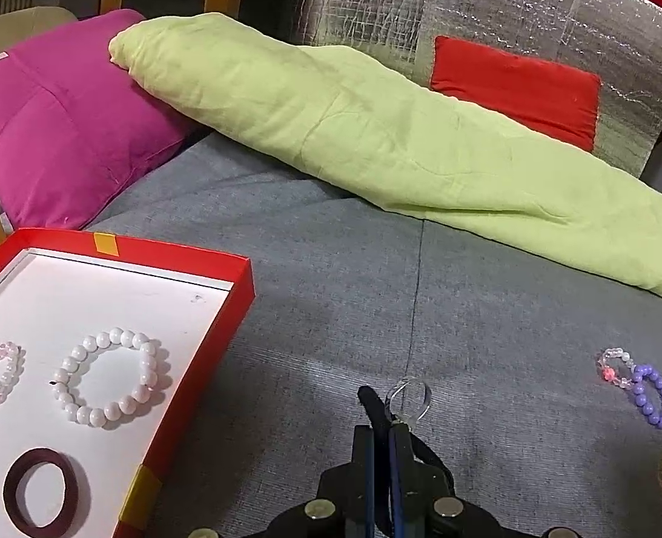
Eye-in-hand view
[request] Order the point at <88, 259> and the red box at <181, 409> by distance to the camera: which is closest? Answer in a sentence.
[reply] The red box at <181, 409> is the nearer one.
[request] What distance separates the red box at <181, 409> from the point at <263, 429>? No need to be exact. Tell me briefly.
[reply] Close to 5cm.
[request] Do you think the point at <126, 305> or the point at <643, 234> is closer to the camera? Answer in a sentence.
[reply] That's the point at <126, 305>.
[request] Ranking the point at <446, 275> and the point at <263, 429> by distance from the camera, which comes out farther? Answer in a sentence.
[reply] I'd go with the point at <446, 275>.
